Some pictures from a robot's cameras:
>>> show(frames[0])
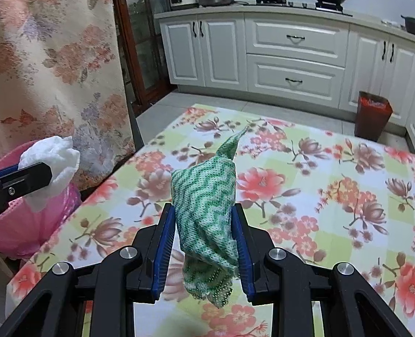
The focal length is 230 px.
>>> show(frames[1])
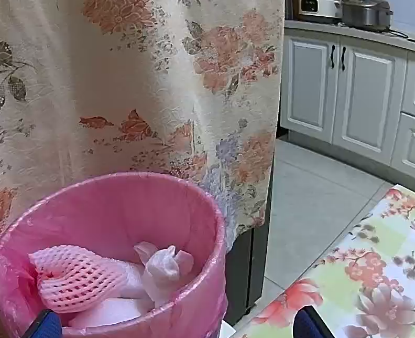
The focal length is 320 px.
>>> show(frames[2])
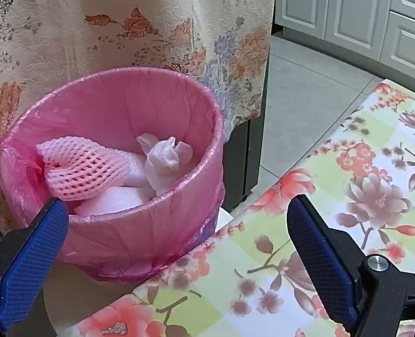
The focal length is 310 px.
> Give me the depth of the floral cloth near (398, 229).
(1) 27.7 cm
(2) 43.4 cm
(1) 27.7 cm
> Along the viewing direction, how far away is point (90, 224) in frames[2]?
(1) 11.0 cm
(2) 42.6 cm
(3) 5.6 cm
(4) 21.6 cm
(4) 21.6 cm
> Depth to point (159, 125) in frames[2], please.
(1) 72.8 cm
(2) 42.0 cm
(2) 42.0 cm
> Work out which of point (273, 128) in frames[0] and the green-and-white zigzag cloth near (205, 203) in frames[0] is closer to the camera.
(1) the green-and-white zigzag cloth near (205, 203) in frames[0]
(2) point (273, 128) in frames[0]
(1) the green-and-white zigzag cloth near (205, 203) in frames[0]
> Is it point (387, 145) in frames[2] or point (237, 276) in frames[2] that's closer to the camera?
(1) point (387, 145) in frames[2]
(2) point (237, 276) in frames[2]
(2) point (237, 276) in frames[2]
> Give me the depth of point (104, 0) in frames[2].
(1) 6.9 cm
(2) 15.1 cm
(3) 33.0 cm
(3) 33.0 cm
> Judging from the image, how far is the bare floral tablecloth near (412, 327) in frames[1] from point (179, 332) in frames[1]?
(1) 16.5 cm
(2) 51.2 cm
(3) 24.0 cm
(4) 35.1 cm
(3) 24.0 cm
